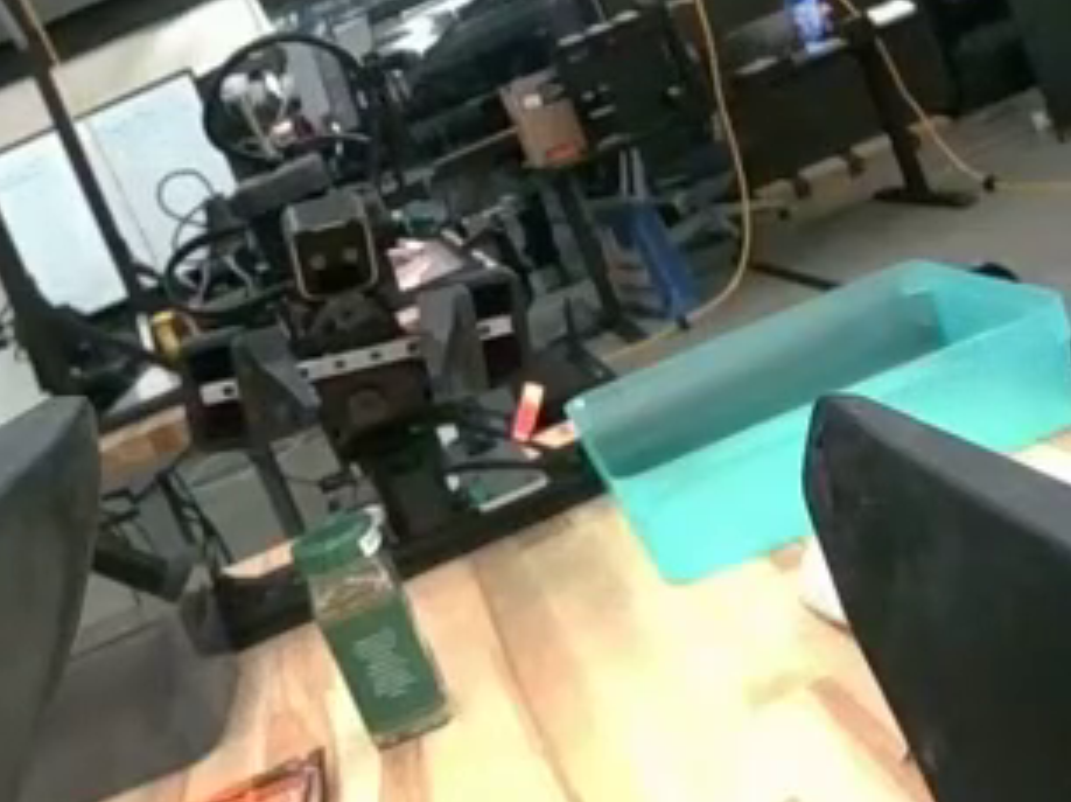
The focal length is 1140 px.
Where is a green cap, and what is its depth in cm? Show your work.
Location: (344, 544)
Edges: (295, 564), (379, 522)
Size in the image = sqrt((379 - 295)**2 + (564 - 522)**2) = 94 px
Actual size ~ 4.7 cm
Distance from the camera = focal length * actual size / size in the image = 1140 * 4.7 / 94 = 57.0 cm
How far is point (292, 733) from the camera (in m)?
0.624
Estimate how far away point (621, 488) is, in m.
0.617
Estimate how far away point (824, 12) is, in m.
4.661
